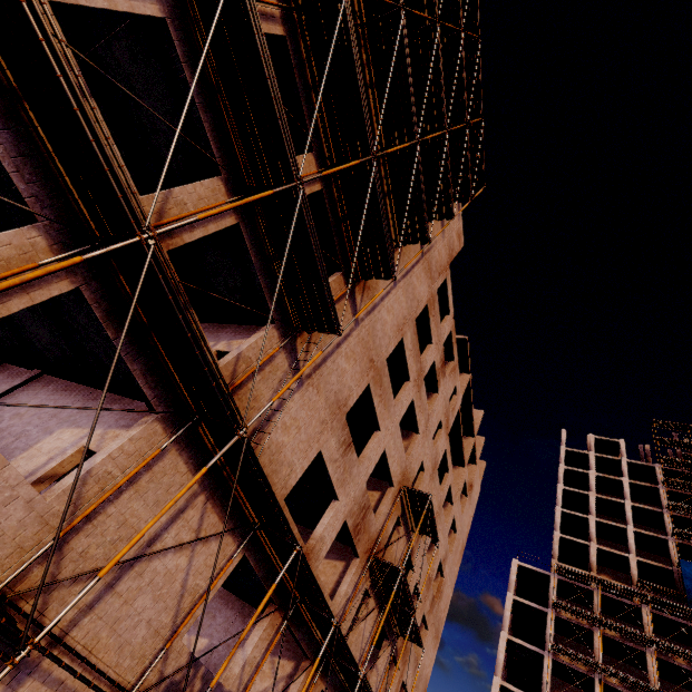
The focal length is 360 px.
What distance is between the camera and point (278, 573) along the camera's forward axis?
35.7 ft

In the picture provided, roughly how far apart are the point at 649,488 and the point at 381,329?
58.6m

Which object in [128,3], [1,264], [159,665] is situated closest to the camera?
[1,264]

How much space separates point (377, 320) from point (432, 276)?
7.69 meters

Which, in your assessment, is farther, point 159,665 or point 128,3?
point 159,665

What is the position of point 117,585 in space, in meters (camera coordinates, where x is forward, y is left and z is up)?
(7.05, 4.52, -4.74)

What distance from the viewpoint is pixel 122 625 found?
719 cm

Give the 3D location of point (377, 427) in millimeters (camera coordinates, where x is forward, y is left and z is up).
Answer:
(16936, -1486, -3856)

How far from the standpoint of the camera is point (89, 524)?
6.54 m

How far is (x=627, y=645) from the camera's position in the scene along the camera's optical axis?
34714mm

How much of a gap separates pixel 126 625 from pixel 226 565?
2.34 metres

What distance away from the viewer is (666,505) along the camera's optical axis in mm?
48139

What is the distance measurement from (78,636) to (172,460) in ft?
10.7

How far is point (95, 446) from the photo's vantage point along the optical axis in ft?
25.4

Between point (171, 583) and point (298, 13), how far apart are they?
48.9ft

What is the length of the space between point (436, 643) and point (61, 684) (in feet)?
102

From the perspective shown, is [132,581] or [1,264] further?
[132,581]

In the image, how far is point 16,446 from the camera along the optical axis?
849cm

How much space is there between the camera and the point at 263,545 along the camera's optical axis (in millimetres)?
10213

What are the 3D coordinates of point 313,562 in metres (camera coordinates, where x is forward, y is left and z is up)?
(12.90, 1.16, -7.80)

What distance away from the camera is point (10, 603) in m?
5.46

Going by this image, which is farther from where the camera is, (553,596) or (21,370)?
(553,596)

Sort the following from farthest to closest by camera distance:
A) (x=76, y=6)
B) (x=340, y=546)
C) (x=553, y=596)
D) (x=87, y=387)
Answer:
(x=553, y=596) > (x=340, y=546) > (x=87, y=387) > (x=76, y=6)
